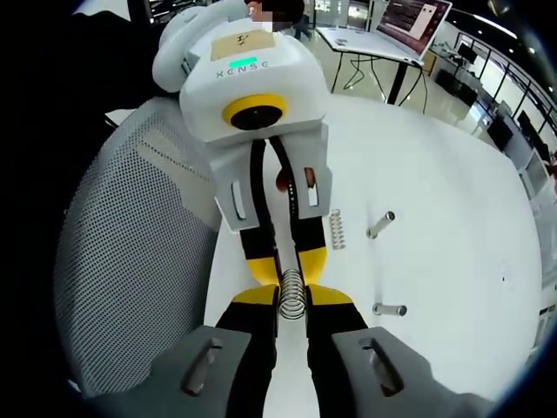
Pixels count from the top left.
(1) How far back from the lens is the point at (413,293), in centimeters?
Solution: 18.3 cm
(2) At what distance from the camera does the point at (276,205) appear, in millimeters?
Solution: 256 mm
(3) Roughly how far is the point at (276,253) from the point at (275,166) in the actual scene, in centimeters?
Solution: 18.9 cm
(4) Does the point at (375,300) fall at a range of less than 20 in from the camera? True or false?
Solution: True
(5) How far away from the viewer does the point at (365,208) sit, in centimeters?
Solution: 24.8 cm
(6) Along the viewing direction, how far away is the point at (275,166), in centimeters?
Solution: 29.0 cm
